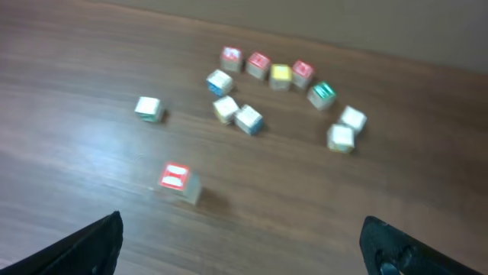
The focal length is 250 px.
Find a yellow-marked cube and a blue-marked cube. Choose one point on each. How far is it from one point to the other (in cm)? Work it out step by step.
Yellow-marked cube: at (280, 76), depth ~ 43.8 cm
Blue-marked cube: at (219, 81), depth ~ 43.1 cm
Gap in the image plane ~ 10.8 cm
Depth gap = 43.8 - 43.1 = 0.7 cm
Straight-line distance = sqrt(gap in the image plane**2 + depth gap**2) = sqrt(10.8**2 + 0.7**2) = 10.8 cm
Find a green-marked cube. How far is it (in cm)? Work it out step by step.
Location: (321, 96)
Opposite edges: (313, 104), (329, 87)
Span in the image = sqrt((329 - 313)**2 + (104 - 87)**2) = 23 px
Real span ~ 3.9 cm
Depth = focal length * real span / span in the image = 250 * 3.9 / 23 = 42.4 cm
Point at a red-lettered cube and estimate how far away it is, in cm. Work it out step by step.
Location: (258, 64)
Opposite edges: (247, 60), (267, 70)
Span in the image = sqrt((267 - 247)**2 + (70 - 60)**2) = 22 px
Real span ~ 4.2 cm
Depth = focal length * real span / span in the image = 250 * 4.2 / 22 = 47.7 cm
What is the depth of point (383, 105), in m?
0.446
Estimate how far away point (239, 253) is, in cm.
34.5
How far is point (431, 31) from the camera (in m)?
0.430
